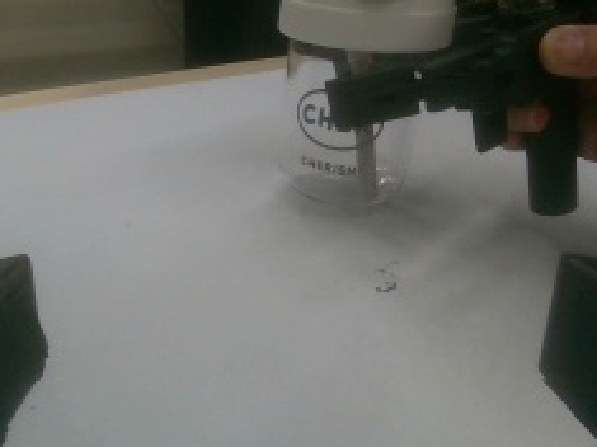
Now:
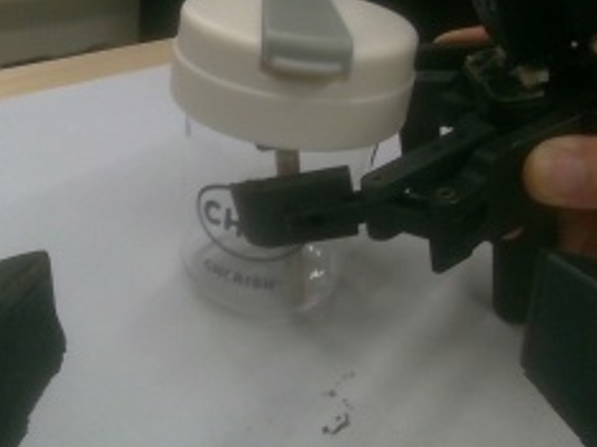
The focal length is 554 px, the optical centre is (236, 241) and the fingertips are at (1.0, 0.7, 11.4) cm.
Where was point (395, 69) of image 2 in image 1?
out of view
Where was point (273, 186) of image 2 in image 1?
[358, 76]
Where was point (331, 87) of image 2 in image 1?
[396, 4]
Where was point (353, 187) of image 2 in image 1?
[415, 76]
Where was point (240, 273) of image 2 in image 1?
[329, 162]
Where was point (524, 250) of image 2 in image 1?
[552, 146]
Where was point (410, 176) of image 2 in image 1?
[456, 63]
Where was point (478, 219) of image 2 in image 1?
[507, 80]
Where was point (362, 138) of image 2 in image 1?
[419, 45]
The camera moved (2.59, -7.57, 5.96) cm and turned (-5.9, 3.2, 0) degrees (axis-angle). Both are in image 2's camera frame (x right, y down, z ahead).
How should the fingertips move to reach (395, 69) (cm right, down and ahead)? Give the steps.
Match in image 1: out of view, so can't triangulate
Depth by eye ≈ 16.4 cm
Right of the camera = (x − centre x) × depth / focal length = (395 − 236) × 16.4 / 554 = 4.7 cm
Down from the camera = (y − centre y) × depth / focal length = (69 − 241) × 16.4 / 554 = -5.1 cm
From the fingertips = (right, down, depth) − fingertips = (4.7, -5.1, 16.4) − (1.0, 0.7, 11.4) = (3.7, -5.8, 5.0) cm
Between the fingers? no
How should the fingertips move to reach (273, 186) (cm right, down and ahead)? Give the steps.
Match in image 1: (358, 76)
Lens distortion: small
With the camera's turn undone = (358, 76) rotated by (5.9, -3.2, 0) degrees = (330, 14)
Shift in y = 14 − 186 = -172 px
Pixels from centre = 14 − 241 = -227 px
Depth = (focal length × move down − pixels from centre × move ahead) / shift = (554 × (-7.57) − (-227) × 5.96) / (-172) = (-4193.78 − (-1352.92)) / (-172) = -2840.86 / (-172) = 16.5 cm
Right of the camera = (x − centre x) × depth / focal length = (273 − 236) × 16.5 / 554 = 1.1 cm
Down from the camera = (y − centre y) × depth / focal length = (186 − 241) × 16.5 / 554 = -1.6 cm
From the fingertips = (right, down, depth) − fingertips = (1.1, -1.6, 16.5) − (1.0, 0.7, 11.4) = (0.1, -2.3, 5.1) cm
Between the fingers? no
